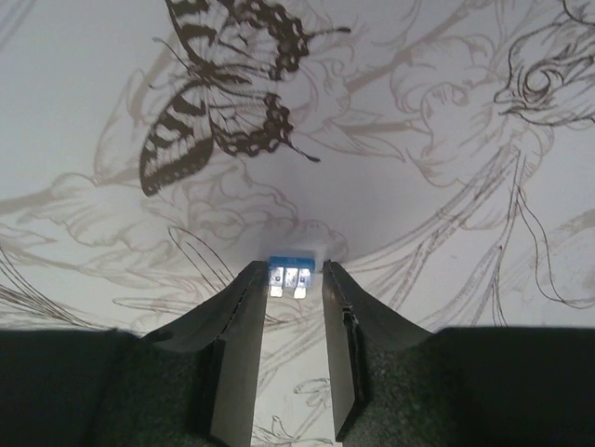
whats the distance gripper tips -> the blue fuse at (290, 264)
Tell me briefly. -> The separation between the fingertips and the blue fuse at (290, 264) measures 0.3 centimetres.
